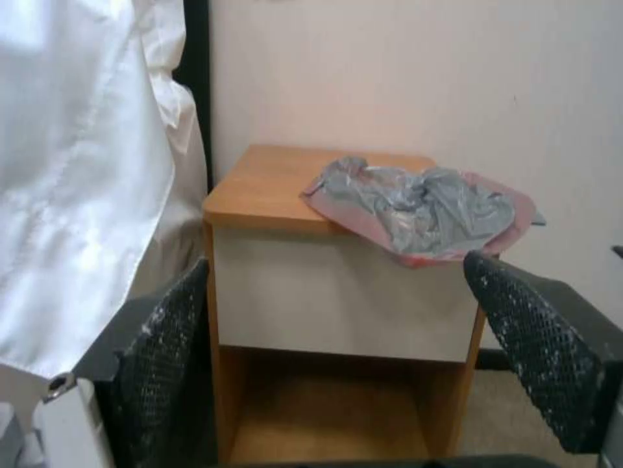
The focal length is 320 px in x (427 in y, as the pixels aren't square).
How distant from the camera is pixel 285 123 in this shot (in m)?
0.702

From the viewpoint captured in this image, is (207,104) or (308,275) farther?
(207,104)

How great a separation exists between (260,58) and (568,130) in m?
0.697

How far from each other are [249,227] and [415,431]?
1.594ft

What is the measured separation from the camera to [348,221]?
0.387 m

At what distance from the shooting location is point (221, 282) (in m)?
0.441

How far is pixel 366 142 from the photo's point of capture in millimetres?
715

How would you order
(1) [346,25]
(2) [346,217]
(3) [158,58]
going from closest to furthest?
(2) [346,217] → (3) [158,58] → (1) [346,25]

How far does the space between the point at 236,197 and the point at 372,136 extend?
386mm

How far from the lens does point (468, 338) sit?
0.459 meters

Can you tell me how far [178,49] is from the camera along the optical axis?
538 mm

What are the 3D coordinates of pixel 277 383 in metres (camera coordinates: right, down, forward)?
(-0.077, 0.247, 0.717)

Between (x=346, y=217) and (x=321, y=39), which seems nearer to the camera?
(x=346, y=217)

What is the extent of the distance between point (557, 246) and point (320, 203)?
71.8cm

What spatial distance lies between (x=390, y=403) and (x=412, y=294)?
33.2cm

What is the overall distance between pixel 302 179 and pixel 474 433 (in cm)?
59.6

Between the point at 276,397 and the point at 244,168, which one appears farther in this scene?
the point at 276,397

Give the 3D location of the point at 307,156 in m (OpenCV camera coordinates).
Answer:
(-0.008, -0.122, 0.637)

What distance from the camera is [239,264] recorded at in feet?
1.415

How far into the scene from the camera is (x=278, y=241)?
0.419m

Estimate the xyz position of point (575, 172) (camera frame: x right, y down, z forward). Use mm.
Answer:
(621, -116, 735)

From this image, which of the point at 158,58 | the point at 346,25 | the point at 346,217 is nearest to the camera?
the point at 346,217

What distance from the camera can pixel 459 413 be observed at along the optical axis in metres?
0.508
